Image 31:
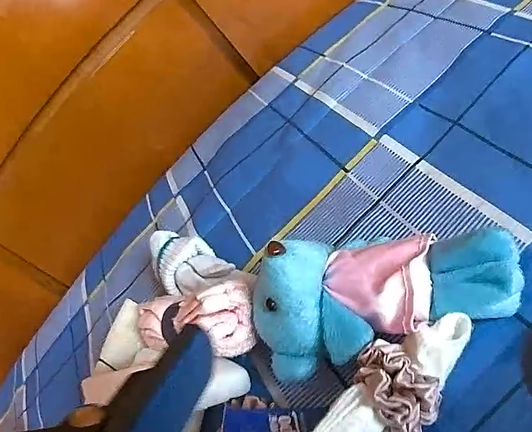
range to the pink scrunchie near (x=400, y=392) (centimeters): 16.5
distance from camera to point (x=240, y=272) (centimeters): 29.5
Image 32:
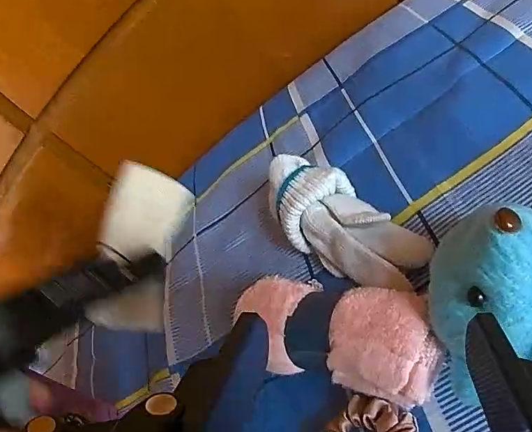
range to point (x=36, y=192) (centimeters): 47.4
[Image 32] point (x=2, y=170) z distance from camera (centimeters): 44.4
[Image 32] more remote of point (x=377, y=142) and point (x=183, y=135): point (x=183, y=135)
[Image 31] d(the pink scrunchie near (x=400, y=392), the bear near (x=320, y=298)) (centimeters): 6.6
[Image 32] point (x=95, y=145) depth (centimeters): 44.9
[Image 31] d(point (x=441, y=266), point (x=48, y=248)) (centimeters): 49.0
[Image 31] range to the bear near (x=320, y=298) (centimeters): 21.4
